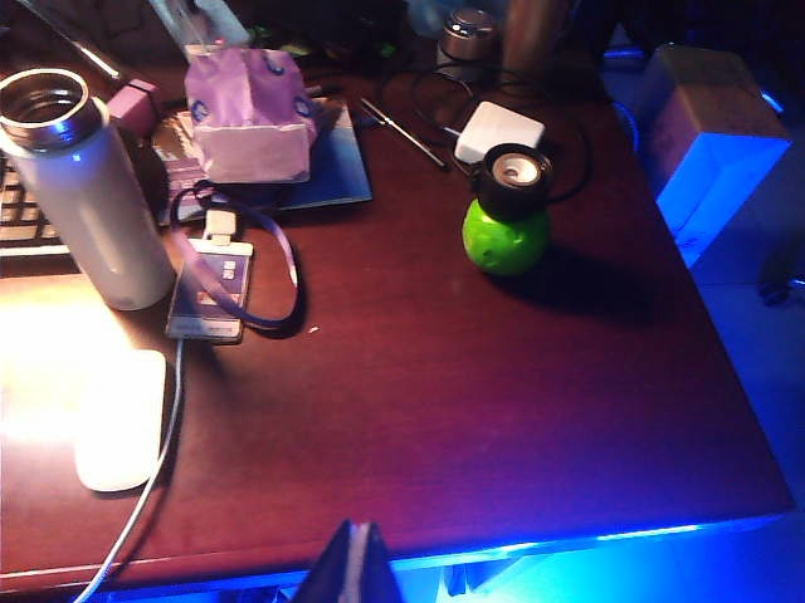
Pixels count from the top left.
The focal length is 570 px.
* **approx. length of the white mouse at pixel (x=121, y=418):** 0.112 metres
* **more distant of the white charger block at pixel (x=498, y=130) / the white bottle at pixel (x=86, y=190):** The white charger block
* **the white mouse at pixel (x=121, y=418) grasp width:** 0.067 metres
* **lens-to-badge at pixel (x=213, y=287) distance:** 0.511 metres
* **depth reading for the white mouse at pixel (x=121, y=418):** 0.438 metres
